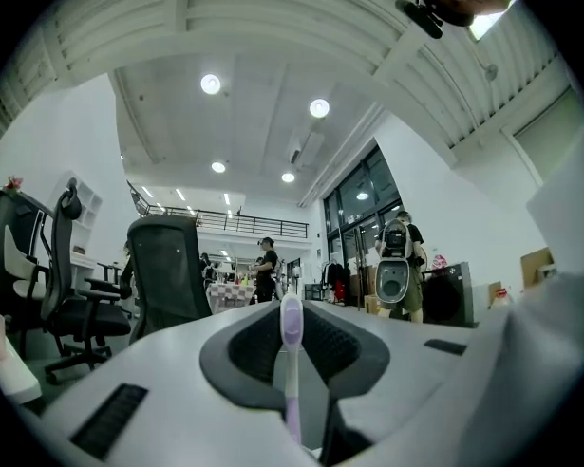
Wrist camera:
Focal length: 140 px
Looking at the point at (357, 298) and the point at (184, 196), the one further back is the point at (184, 196).
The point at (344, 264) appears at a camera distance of 4.57m.
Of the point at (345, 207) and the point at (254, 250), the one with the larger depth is the point at (254, 250).
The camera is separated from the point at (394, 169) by 2.73m.
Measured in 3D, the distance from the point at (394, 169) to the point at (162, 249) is 3.95m.
